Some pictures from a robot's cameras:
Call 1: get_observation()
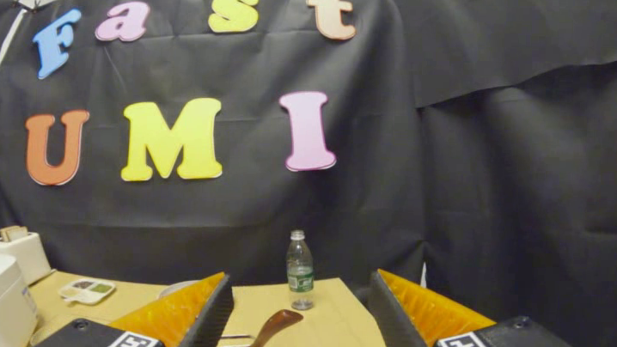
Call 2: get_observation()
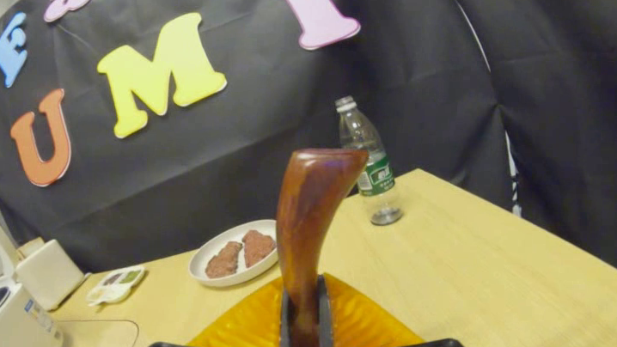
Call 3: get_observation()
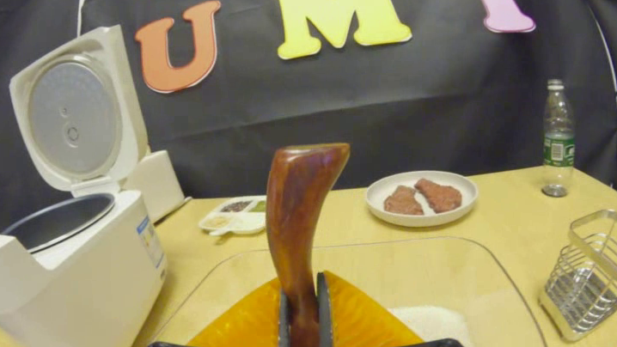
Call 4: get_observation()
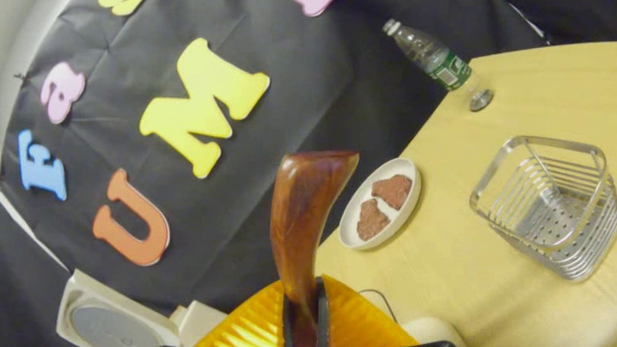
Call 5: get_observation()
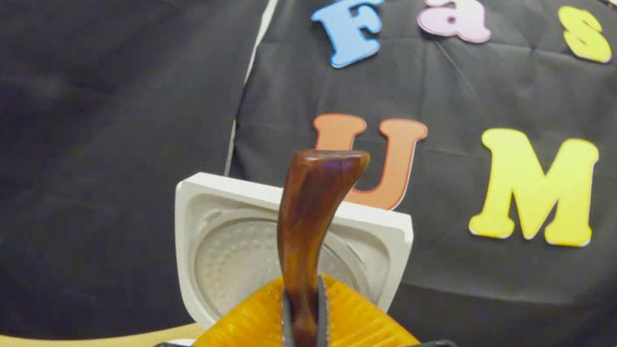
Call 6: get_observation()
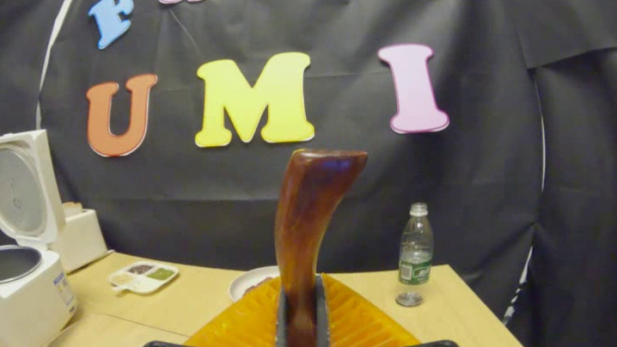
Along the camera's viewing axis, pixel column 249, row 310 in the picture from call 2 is ten centimetres out.
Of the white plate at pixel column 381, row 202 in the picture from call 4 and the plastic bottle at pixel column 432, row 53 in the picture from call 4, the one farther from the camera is the white plate.
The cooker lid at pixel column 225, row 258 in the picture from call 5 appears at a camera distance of twenty-three centimetres.
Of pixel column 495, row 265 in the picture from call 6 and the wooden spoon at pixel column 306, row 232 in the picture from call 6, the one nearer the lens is the wooden spoon at pixel column 306, row 232 in the picture from call 6.
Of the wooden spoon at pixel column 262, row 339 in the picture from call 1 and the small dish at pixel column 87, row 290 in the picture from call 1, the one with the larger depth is the small dish.
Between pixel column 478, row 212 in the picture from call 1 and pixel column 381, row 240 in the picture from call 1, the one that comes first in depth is pixel column 478, row 212 in the picture from call 1.
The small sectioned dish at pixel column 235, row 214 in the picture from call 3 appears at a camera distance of fifty-seven centimetres.
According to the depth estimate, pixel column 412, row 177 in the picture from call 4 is forty-eight centimetres from the camera.
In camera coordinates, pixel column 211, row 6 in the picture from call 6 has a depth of seventy-one centimetres.
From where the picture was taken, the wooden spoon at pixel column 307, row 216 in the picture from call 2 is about nine centimetres away.
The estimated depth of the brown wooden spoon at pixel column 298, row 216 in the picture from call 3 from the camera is nine centimetres.
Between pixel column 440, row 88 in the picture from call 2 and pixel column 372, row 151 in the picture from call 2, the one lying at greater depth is pixel column 440, row 88 in the picture from call 2.
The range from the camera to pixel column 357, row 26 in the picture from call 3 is sixty centimetres.
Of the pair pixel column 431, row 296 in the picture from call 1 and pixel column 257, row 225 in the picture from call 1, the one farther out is pixel column 257, row 225 in the picture from call 1.
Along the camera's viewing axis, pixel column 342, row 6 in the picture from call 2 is sixty centimetres out.
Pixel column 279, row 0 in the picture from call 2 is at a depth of fifty-nine centimetres.
